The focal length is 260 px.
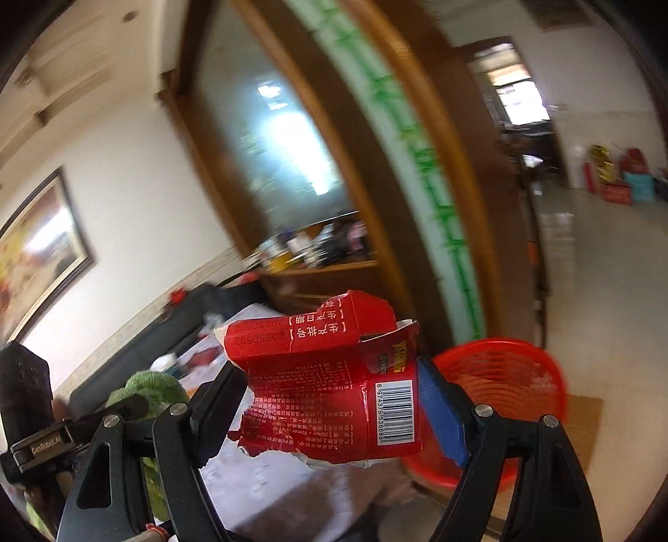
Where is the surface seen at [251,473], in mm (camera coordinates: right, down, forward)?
(-124, 292, 316)

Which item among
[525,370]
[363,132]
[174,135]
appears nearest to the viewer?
[525,370]

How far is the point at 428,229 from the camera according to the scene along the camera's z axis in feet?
2.006

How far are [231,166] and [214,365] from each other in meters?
1.190

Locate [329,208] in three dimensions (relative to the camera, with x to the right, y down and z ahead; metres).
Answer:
(-0.001, -0.289, 0.887)

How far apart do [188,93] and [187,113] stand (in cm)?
16.5

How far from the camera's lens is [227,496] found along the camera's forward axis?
0.279 m

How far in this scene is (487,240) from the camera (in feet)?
1.181

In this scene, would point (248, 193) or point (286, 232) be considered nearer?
point (286, 232)

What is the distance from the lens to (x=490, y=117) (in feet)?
1.293

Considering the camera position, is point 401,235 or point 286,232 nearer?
point 401,235

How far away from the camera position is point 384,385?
102mm

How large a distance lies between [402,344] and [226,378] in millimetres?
71

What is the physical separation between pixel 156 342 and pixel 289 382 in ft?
6.377

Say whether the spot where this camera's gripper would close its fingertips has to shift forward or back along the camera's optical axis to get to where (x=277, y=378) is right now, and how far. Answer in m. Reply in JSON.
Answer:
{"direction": "back", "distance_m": 0.024}

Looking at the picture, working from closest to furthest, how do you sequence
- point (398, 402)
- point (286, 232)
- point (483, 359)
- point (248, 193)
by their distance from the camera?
point (398, 402) < point (483, 359) < point (286, 232) < point (248, 193)

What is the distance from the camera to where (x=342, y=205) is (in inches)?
32.26

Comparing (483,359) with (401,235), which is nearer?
(483,359)

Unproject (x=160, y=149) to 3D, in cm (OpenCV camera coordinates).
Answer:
(-142.2, -118.6, 158.3)

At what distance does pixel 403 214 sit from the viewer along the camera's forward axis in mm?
598

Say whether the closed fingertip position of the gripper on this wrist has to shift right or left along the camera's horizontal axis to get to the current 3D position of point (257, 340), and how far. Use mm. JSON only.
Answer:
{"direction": "left", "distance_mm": 30}

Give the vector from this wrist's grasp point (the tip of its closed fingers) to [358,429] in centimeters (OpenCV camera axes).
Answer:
(1.2, 2.4, -3.1)

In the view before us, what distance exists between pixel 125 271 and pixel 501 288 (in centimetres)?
228.3

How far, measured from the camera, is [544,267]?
0.649m

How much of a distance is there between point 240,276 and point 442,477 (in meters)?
1.828

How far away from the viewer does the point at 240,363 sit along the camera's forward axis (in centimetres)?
10.0

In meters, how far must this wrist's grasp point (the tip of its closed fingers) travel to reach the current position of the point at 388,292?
0.549
